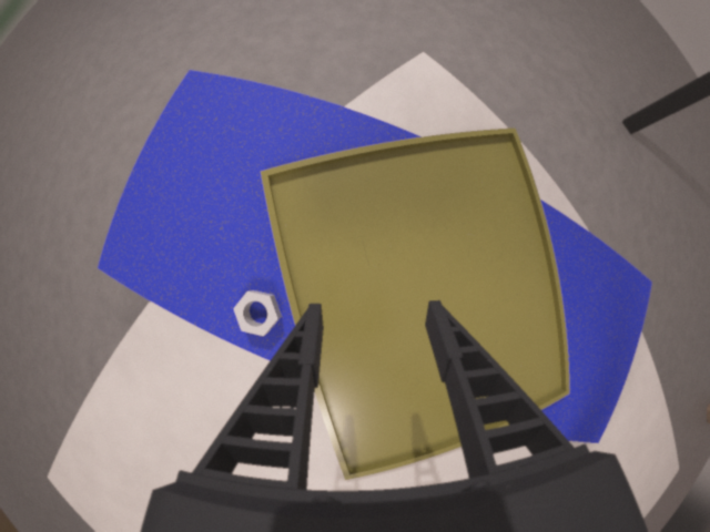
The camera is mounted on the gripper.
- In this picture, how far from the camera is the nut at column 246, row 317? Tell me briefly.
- The camera is 0.227 m from the nut at column 246, row 317.
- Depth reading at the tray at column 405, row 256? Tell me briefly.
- Roughly 0.243 m.
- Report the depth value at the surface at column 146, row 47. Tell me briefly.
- The camera is 0.852 m from the surface at column 146, row 47.
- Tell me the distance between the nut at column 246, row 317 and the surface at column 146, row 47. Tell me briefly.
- I'd say 1.498 m.
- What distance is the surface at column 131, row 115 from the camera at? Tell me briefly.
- I'd say 0.840 m.
